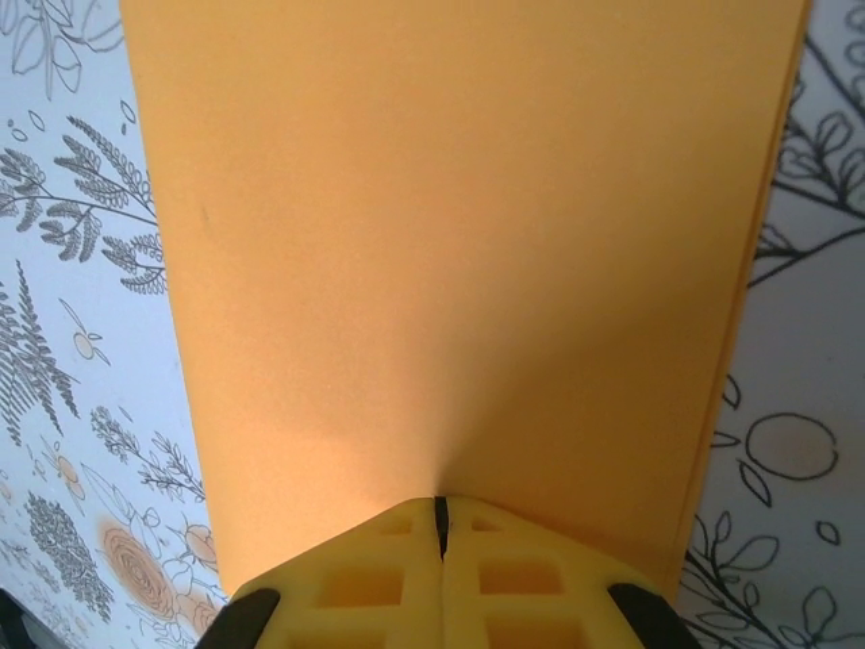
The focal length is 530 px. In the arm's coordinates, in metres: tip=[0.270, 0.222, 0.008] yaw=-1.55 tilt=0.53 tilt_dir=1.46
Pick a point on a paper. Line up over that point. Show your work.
Paper: pixel (448, 242)
Going straight down, the gripper lands at: (443, 524)
Gap right in the image ≈ 0.002 m
Gap up in the image ≈ 0.051 m
Image right, in the arm's axes = (cos(yaw), sin(yaw)) = (cos(-1.55), sin(-1.55)) = (0.021, -1.000)
Image up, in the arm's axes = (-sin(yaw), cos(yaw)) = (1.000, 0.021)
Move = gap right × image right + gap up × image up = 0.002 × (0.021, -1.000) + 0.051 × (1.000, 0.021) = (0.051, -0.001) m
Target = tip + move = (0.270, 0.222) + (0.051, -0.001) = (0.321, 0.221) m
Length of the move = √(0.051² + (-0.001)²) = 0.051 m
Lined up before moving (within 0.02 m)? 0.051 ≥ 0.02, so no
